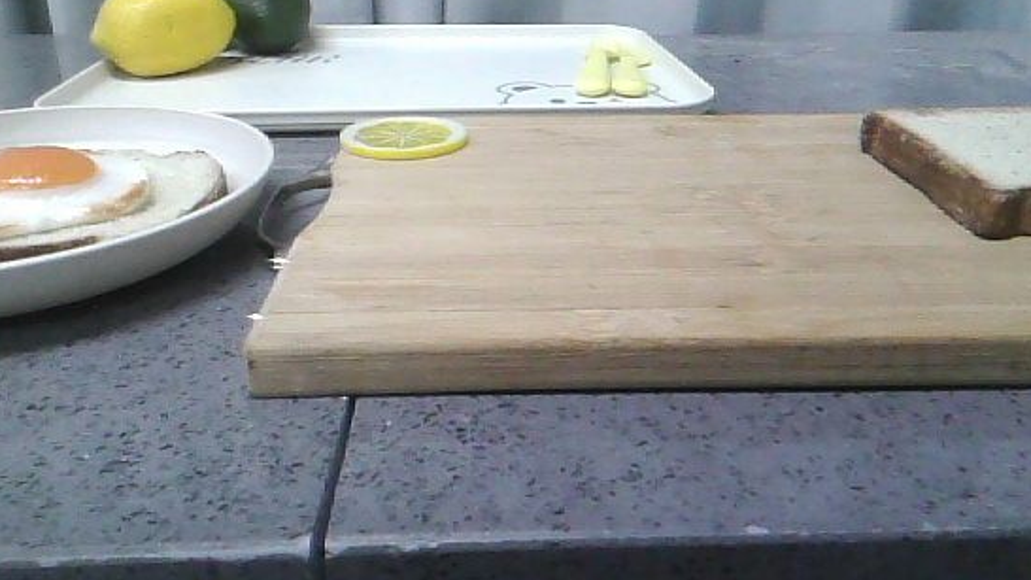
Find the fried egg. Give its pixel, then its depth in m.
(10, 187), 0.332 m
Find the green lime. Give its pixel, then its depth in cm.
(270, 0), 65.0 cm
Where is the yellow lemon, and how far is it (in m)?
(159, 25), 0.586 m
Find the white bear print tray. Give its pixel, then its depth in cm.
(580, 80), 56.7 cm
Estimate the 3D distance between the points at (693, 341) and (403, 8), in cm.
59.7
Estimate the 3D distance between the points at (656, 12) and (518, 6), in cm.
12.3
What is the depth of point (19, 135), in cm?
42.8
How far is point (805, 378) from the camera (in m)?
0.26
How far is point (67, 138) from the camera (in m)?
0.43
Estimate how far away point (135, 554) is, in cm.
20.3
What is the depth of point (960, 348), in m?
0.26
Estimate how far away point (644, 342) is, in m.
0.26
